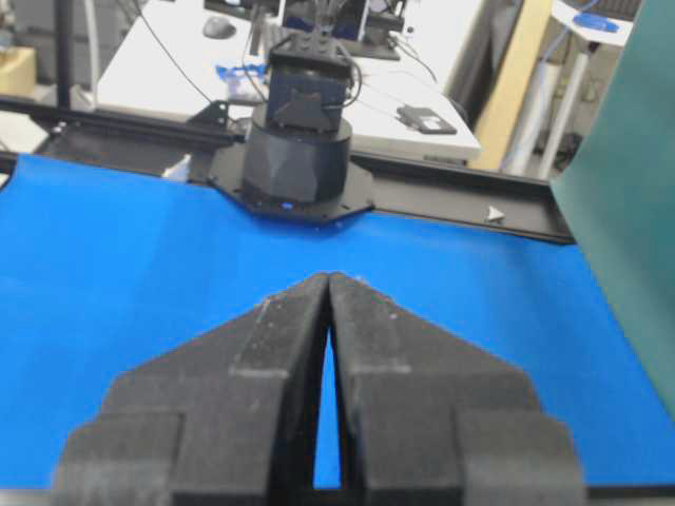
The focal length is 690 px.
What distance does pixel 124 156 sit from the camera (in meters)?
0.86

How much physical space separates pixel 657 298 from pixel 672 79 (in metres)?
0.20

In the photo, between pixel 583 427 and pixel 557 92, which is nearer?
pixel 583 427

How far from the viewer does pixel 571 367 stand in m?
0.64

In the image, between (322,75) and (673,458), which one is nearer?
(673,458)

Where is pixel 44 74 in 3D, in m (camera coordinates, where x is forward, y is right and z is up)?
(2.883, -1.214, 0.794)

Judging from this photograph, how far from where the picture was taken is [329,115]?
2.518 feet

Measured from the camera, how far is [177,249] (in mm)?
693

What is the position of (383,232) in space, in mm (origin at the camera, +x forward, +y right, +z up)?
(802, 59, 36)

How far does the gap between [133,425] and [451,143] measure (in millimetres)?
1199

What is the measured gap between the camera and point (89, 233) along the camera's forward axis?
27.09 inches

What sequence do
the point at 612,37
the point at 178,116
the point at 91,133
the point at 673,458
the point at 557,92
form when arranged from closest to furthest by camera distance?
the point at 673,458 < the point at 91,133 < the point at 178,116 < the point at 612,37 < the point at 557,92

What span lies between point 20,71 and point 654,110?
2511 millimetres

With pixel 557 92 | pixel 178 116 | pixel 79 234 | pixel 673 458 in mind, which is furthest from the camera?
pixel 557 92

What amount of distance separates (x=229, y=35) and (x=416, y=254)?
2.869 ft

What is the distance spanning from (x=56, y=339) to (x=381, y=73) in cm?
113.7

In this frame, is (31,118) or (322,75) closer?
(322,75)

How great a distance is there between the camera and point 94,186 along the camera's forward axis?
77.1 cm

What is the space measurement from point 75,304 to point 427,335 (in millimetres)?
545

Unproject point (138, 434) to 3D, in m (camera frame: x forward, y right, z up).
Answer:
(0.071, -0.020, -0.018)

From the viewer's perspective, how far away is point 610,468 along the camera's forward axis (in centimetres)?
53.8

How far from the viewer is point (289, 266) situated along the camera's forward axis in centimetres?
70.5

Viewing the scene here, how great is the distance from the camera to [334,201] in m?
0.81
